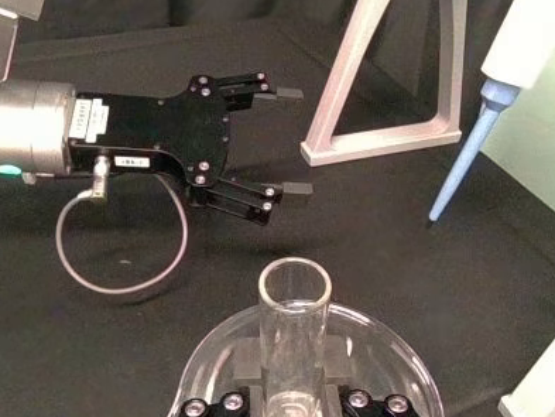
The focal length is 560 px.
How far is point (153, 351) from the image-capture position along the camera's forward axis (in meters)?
0.35

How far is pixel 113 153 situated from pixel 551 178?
738mm

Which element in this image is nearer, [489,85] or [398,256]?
[489,85]

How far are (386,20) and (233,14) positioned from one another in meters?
0.23

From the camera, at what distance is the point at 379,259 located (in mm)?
436

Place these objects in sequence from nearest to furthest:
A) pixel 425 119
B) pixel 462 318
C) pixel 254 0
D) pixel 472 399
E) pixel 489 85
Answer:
pixel 489 85, pixel 472 399, pixel 462 318, pixel 425 119, pixel 254 0

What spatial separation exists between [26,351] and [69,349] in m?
0.03

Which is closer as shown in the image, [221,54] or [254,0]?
[221,54]

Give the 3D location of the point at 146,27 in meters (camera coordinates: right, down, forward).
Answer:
(-0.176, -0.242, 0.725)

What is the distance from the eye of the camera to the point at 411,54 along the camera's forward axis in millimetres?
851

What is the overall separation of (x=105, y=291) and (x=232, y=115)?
27.3 centimetres

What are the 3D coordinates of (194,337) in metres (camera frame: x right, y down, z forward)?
(-0.054, 0.084, 0.364)

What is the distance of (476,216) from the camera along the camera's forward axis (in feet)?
1.58

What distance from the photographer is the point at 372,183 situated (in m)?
0.51

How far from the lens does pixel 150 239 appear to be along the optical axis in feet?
1.40

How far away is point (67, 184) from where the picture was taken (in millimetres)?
472

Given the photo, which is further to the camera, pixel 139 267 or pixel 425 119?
pixel 425 119

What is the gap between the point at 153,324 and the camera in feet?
1.21

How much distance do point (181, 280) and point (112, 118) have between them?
0.13 metres

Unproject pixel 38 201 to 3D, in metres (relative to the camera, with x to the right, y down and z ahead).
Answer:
(-0.199, -0.006, 0.453)

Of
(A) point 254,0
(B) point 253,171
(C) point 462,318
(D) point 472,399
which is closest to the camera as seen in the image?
(D) point 472,399

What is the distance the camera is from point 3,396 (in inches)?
12.64

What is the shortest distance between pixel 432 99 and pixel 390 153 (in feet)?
1.17
